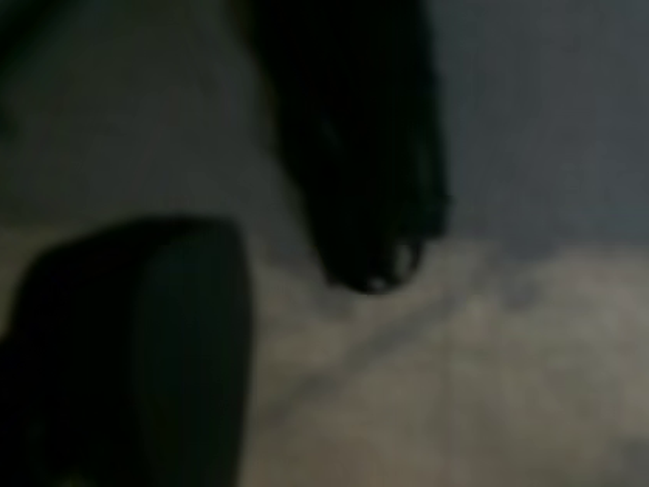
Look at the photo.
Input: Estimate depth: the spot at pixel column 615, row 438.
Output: The spot at pixel column 615, row 438 sits about 84.0 centimetres away.
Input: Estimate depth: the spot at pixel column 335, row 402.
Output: The spot at pixel column 335, row 402 sits about 86.0 centimetres away.
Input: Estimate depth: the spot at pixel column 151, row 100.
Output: The spot at pixel column 151, row 100 sits about 67.5 centimetres away.
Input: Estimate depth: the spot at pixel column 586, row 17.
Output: The spot at pixel column 586, row 17 sits about 58.1 centimetres away.
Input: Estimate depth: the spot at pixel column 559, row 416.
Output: The spot at pixel column 559, row 416 sits about 83.0 centimetres away.
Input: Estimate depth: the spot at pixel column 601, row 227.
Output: The spot at pixel column 601, row 227 sits about 67.9 centimetres away.
